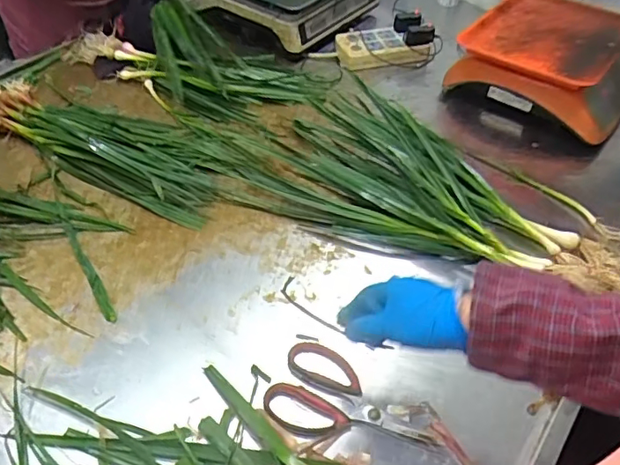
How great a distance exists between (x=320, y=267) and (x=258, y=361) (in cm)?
16.4

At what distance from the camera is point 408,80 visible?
3.562 feet

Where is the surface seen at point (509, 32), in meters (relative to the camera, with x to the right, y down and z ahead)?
(0.359, -0.361, 0.967)

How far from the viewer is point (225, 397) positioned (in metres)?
0.581

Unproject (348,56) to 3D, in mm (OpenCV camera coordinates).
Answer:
(77, -353, 1066)

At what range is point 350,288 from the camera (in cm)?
69.9

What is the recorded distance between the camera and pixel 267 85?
1001 millimetres

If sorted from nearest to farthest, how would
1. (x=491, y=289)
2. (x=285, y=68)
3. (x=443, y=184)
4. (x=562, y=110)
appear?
(x=491, y=289) → (x=443, y=184) → (x=562, y=110) → (x=285, y=68)

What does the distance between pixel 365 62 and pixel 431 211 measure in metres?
0.452

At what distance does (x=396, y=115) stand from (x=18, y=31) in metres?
0.937

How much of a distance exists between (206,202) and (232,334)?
0.232m

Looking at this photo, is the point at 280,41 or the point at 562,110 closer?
the point at 562,110

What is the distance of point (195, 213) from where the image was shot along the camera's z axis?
2.568ft

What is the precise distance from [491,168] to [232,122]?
0.447m

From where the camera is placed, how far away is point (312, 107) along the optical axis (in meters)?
0.927

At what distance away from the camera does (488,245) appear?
0.713m

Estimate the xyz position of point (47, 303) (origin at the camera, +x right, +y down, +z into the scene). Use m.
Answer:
(-0.337, 0.091, 0.667)

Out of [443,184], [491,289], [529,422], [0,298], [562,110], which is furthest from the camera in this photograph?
[562,110]

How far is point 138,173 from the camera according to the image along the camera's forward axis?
0.791 meters

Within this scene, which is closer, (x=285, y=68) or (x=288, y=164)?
(x=288, y=164)

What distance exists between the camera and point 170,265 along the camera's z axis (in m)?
0.716

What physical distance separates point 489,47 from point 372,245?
17.18 inches

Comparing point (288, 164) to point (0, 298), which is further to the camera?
point (288, 164)
